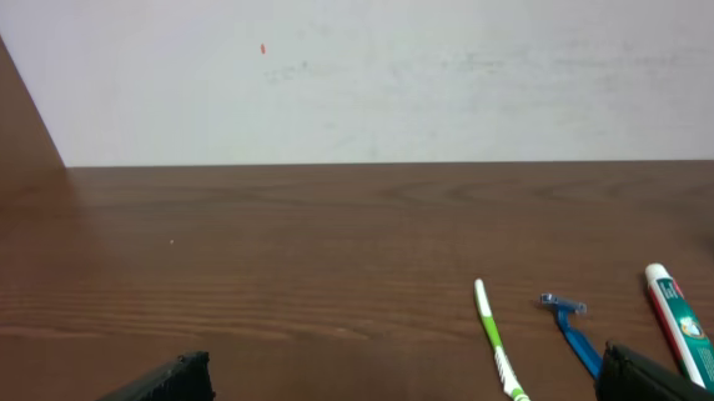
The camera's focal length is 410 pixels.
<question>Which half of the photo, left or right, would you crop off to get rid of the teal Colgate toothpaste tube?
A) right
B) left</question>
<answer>A)</answer>
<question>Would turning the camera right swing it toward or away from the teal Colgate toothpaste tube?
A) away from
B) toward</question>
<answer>B)</answer>
